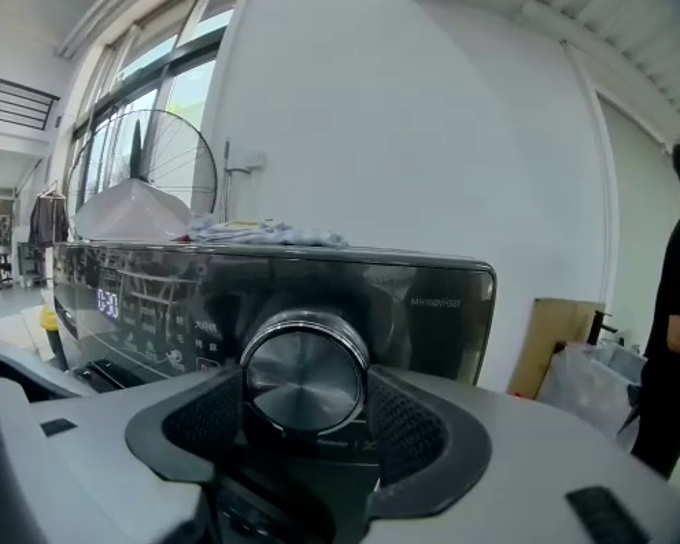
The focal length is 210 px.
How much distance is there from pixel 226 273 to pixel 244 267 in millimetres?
12

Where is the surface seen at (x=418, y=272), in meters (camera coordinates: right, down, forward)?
(0.040, 0.000, 0.103)

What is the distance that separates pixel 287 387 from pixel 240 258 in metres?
0.072

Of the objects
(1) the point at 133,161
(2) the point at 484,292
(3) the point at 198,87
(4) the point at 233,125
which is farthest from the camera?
(3) the point at 198,87

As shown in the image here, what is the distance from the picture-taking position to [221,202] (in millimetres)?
795

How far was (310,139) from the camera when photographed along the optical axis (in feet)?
2.551

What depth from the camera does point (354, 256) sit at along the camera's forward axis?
107 millimetres

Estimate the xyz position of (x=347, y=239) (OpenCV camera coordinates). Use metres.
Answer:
(0.031, -0.131, 0.828)

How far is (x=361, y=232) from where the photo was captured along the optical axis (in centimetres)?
82.0

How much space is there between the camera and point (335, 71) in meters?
0.720

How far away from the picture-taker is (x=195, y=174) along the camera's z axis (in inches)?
30.32

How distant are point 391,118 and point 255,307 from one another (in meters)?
0.950

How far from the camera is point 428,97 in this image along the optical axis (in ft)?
2.342

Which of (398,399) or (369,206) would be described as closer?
(398,399)

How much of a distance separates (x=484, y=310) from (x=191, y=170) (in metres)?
1.146

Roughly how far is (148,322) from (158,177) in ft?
3.589

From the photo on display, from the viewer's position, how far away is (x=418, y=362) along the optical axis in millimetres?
106

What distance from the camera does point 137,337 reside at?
0.110 m

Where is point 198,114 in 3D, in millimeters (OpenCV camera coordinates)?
(-978, -1136, 1044)

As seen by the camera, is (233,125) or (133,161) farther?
(233,125)

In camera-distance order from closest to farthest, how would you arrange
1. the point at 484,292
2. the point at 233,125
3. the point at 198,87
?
the point at 484,292 < the point at 233,125 < the point at 198,87

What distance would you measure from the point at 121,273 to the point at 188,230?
0.143 metres

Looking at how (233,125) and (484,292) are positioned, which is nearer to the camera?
(484,292)
